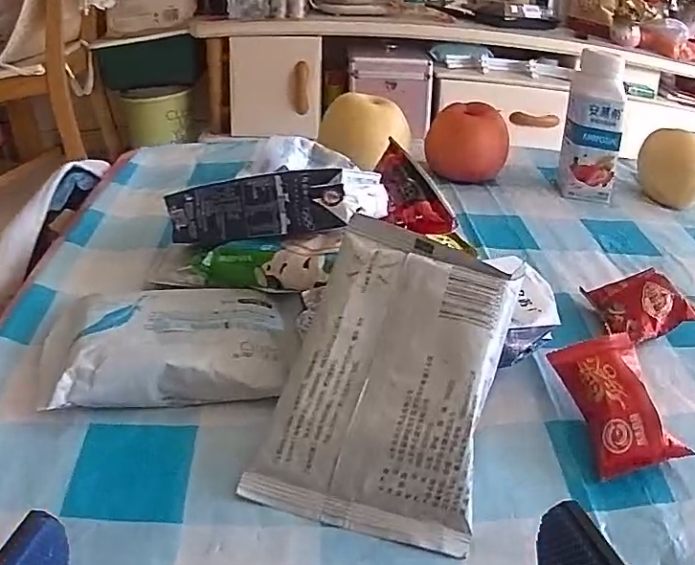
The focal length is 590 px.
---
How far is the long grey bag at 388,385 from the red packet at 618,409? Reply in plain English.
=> They're about 112 mm apart.
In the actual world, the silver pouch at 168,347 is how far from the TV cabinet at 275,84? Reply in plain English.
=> About 1348 mm, straight-line.
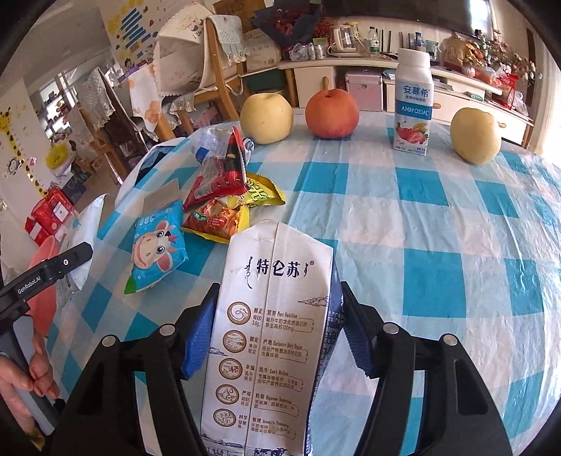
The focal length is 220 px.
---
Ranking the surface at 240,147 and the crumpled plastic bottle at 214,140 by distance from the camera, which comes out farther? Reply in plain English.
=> The crumpled plastic bottle at 214,140 lies farther out.
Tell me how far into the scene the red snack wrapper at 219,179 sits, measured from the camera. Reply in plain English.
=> The depth is 196 mm.
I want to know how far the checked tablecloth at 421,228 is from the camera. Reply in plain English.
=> 161 mm.
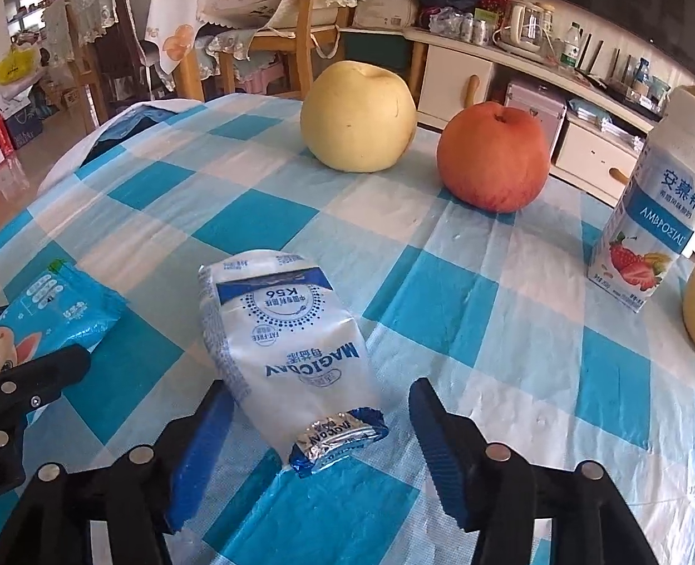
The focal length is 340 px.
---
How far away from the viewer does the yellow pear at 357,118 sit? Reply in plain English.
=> 190 mm.
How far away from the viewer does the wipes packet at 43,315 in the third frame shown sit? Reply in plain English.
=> It's 115 mm away.
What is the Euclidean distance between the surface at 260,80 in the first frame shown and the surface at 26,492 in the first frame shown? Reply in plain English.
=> Somewhere around 1419 mm.
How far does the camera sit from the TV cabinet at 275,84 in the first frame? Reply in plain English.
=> Looks like 1496 mm.
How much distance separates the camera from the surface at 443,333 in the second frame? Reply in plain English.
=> The camera is 105 mm from the surface at 443,333 in the second frame.
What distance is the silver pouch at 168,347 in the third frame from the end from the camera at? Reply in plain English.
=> I'd say 273 mm.
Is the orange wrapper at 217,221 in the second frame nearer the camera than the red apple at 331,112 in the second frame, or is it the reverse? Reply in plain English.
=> That's the orange wrapper.
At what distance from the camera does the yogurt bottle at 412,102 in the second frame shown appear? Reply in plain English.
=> The depth is 179 mm.
